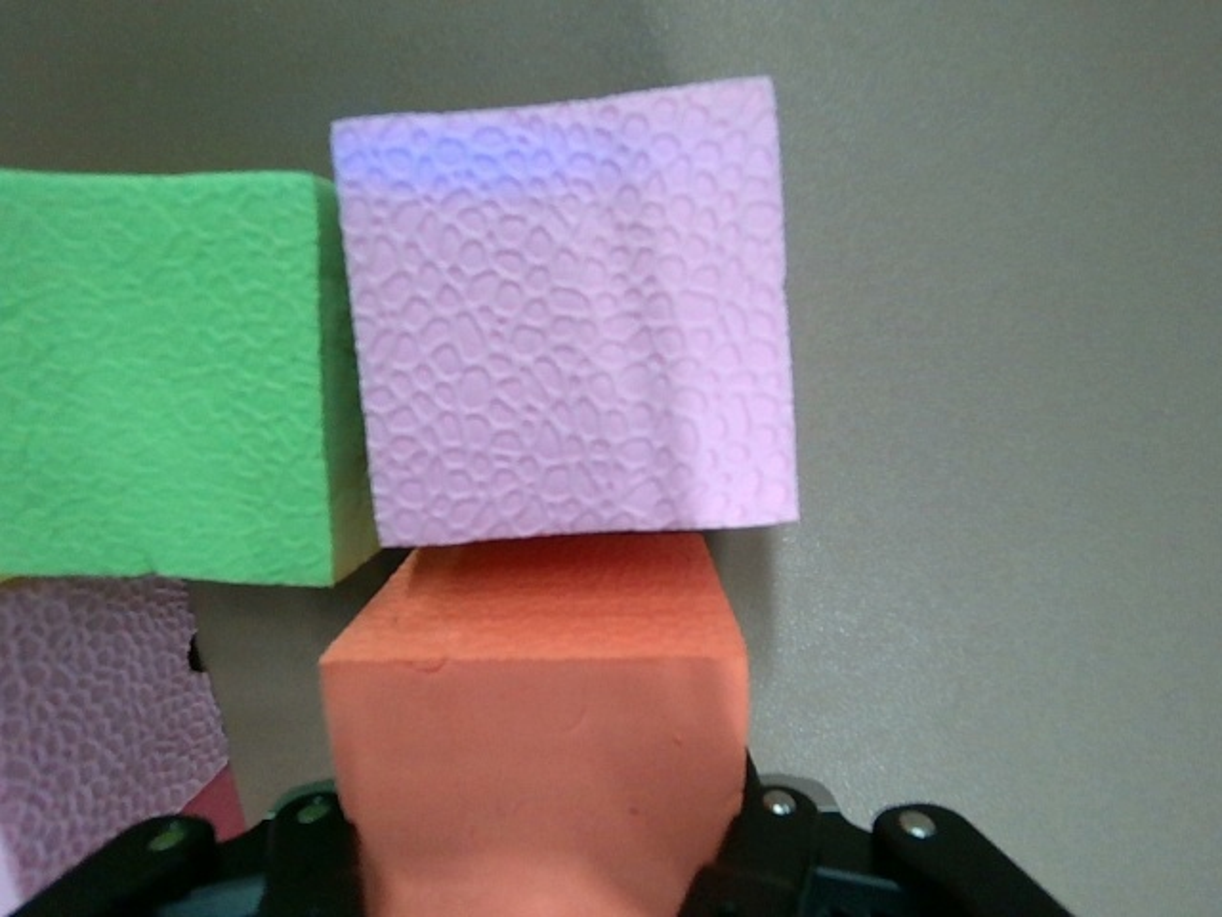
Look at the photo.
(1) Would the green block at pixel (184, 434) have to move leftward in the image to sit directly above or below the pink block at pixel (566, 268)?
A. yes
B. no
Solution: B
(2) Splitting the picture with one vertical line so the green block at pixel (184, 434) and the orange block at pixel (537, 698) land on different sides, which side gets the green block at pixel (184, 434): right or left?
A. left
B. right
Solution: A
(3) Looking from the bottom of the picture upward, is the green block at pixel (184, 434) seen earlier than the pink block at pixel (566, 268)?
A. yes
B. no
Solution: A
